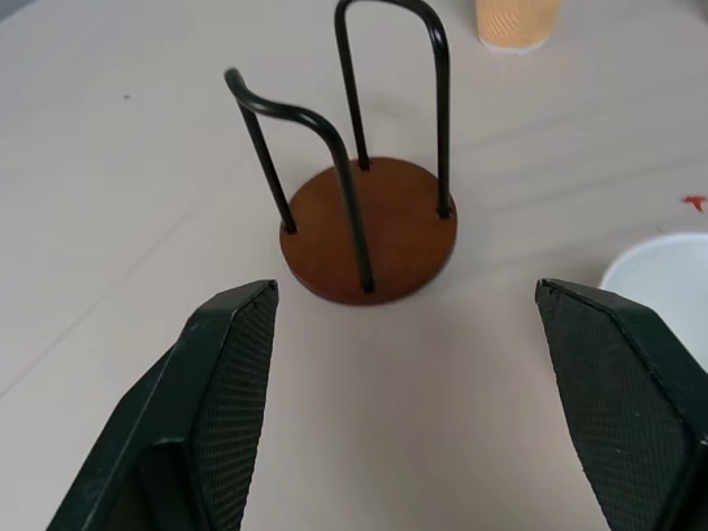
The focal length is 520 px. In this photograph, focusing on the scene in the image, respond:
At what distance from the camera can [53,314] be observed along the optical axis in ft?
1.074

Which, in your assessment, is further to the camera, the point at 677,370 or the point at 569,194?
the point at 569,194

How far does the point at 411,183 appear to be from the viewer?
317mm

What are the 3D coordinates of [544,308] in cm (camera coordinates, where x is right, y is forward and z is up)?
(3.9, 10.6, -0.9)

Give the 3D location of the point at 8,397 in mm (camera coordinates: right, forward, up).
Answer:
(-204, 299, -79)

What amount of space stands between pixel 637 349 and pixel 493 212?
244 mm

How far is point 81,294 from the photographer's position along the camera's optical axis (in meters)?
0.332

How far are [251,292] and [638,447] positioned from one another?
0.063m

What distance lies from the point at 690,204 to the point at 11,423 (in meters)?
0.406

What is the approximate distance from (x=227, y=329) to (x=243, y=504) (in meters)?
0.027

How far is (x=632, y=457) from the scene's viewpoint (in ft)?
0.228

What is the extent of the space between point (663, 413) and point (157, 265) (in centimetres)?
31.3

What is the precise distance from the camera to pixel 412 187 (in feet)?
1.034

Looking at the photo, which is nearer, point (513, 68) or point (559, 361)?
point (559, 361)

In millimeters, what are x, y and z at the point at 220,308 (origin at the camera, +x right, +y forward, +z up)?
(-21, 80, -7)

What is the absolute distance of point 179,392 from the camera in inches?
2.54

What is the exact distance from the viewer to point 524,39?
1.202 feet

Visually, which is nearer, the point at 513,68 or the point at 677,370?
the point at 677,370

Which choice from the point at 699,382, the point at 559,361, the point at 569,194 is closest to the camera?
the point at 699,382

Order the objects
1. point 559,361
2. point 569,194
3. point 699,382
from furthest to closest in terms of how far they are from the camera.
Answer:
1. point 569,194
2. point 559,361
3. point 699,382

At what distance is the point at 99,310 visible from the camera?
321 mm

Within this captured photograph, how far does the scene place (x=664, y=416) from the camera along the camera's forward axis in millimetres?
63

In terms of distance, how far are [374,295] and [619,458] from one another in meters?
0.209
